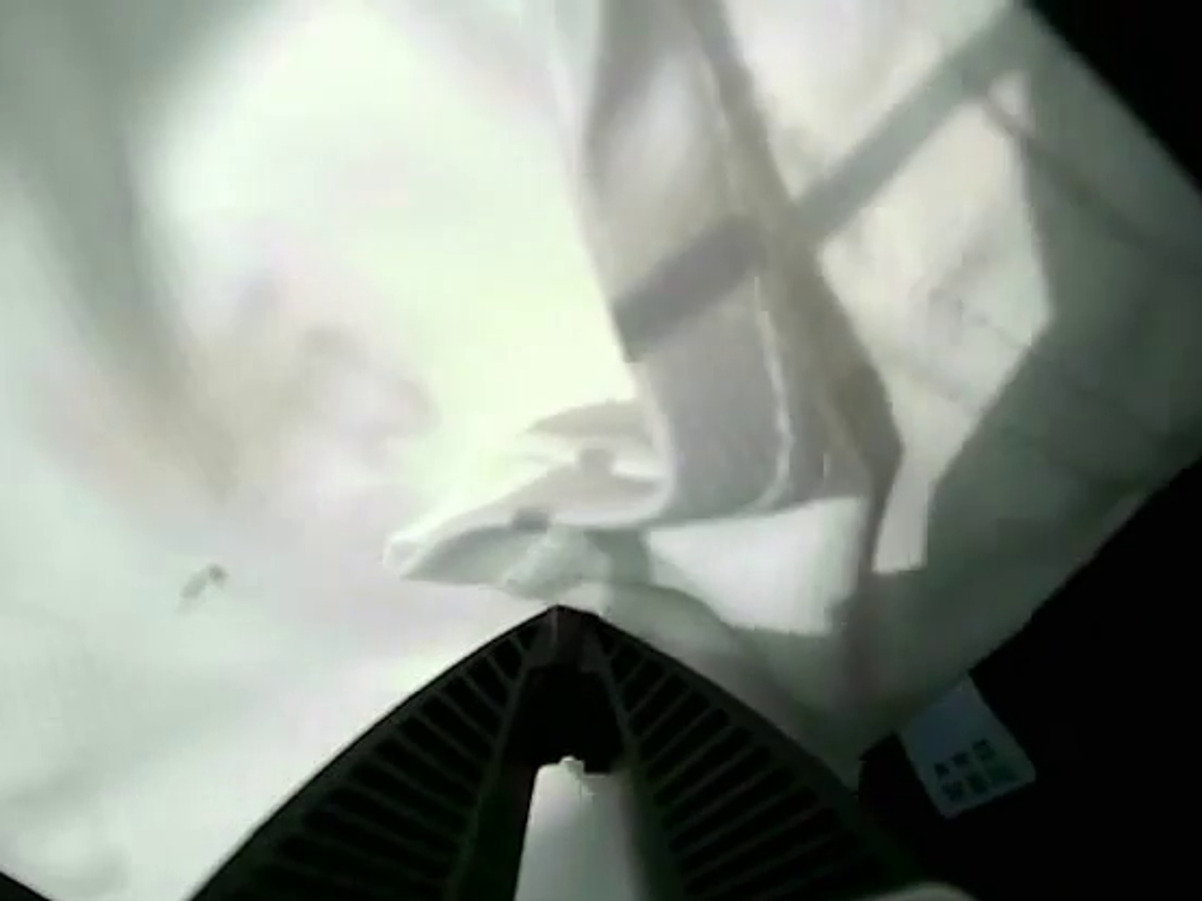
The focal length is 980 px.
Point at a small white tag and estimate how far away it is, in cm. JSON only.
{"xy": [967, 757], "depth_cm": 14.7}
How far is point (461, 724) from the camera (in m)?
0.10
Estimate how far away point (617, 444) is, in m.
0.13
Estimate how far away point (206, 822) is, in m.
0.15
